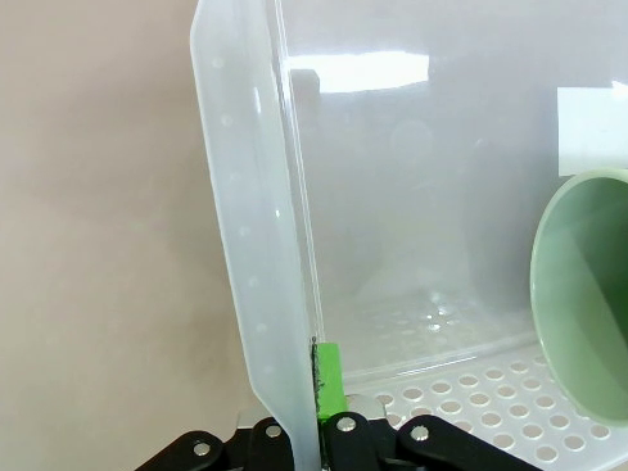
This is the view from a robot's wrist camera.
Quick sanity check: the mint cup at pixel (627, 290) more than 10 cm out from the camera?

yes

In this picture, how far from the camera is pixel (610, 207) in cm? Just the number.

17.3

Need the closer of pixel (99, 447) and pixel (167, 200) to the camera.

pixel (167, 200)

Looking at this photo, what's the depth of pixel (197, 325) in cm? Just the number.

19.6

Along the viewing direction, how far away is pixel (242, 397) in cm? Just the number.

20.4

